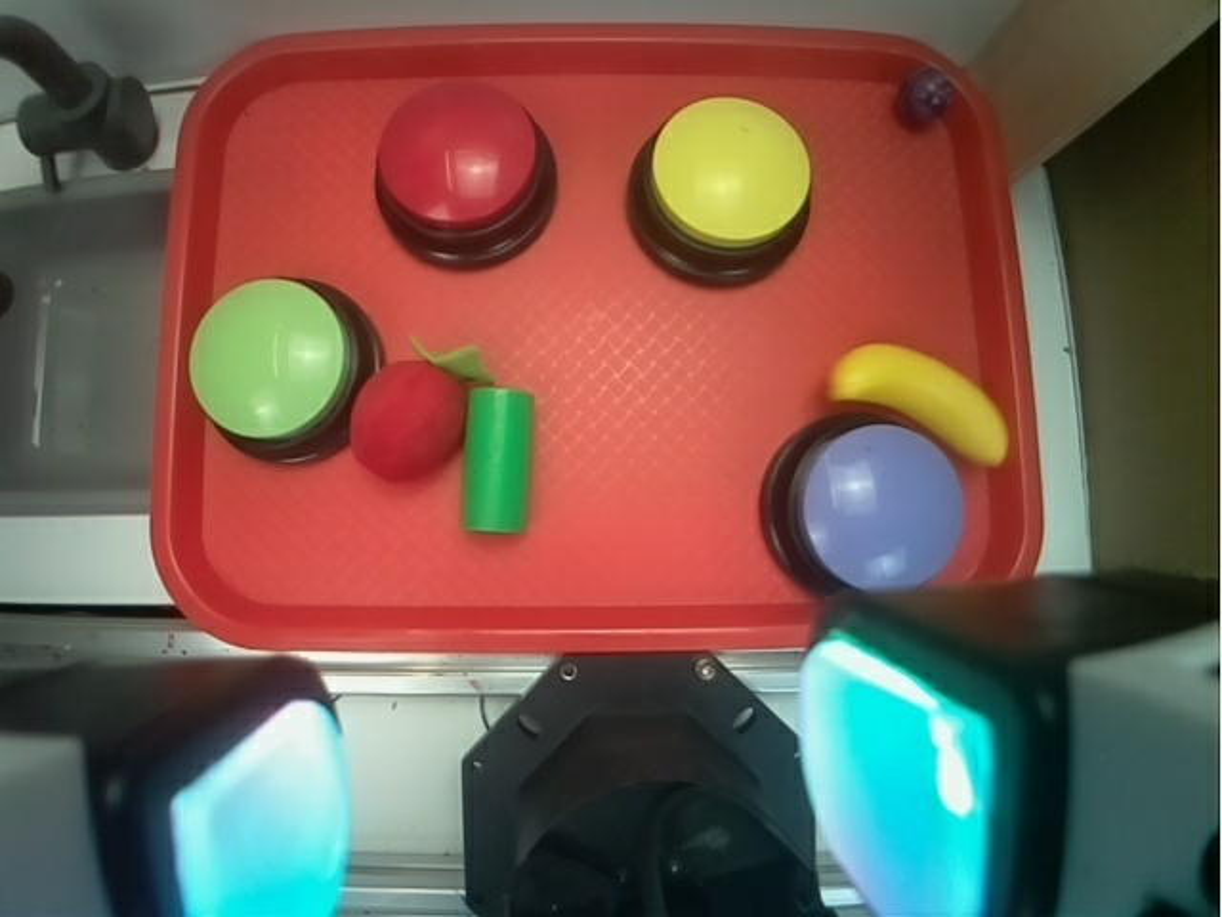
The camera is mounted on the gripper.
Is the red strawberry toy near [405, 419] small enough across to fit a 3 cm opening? no
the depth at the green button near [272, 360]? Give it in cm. 26.2 cm
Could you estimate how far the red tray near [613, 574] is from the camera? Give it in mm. 290 mm
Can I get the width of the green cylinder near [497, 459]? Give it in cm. 2.8 cm
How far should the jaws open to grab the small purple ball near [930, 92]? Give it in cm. 2.8 cm
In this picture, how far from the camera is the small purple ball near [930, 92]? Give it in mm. 295 mm
